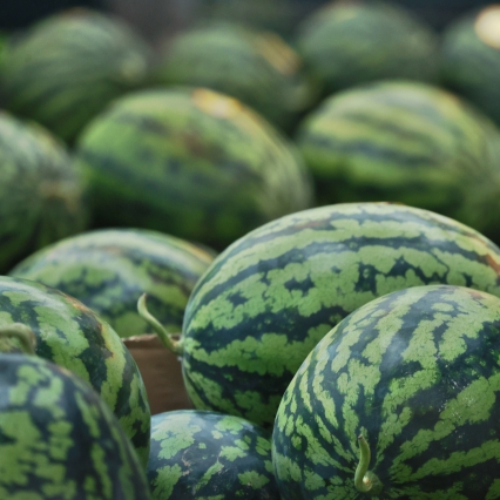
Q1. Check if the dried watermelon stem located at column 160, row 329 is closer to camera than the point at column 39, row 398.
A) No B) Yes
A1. A) No

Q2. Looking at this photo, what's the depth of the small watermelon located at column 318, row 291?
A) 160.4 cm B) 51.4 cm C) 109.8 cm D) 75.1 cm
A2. C) 109.8 cm

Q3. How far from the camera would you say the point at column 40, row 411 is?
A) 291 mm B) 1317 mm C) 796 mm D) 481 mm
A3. C) 796 mm

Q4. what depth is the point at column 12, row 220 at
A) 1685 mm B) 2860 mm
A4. A) 1685 mm

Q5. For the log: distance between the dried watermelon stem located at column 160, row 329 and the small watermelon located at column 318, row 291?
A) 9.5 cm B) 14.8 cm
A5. B) 14.8 cm

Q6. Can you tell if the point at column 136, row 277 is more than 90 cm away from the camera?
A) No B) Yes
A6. B) Yes

